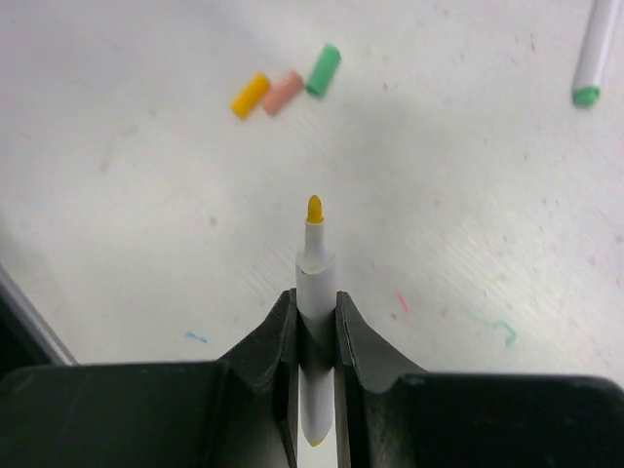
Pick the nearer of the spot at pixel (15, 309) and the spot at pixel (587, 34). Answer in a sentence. The spot at pixel (587, 34) is in front.
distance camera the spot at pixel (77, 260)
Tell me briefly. Looks like 275 millimeters.
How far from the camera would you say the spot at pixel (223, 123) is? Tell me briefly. Depth: 261 millimeters.
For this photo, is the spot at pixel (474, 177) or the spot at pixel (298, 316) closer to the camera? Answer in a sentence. It looks like the spot at pixel (298, 316) is nearer.
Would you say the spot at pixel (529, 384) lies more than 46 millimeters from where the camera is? nope
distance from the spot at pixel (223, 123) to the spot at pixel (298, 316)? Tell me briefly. Just about 180 millimeters.
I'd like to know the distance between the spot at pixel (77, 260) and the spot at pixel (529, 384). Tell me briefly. About 309 millimeters.
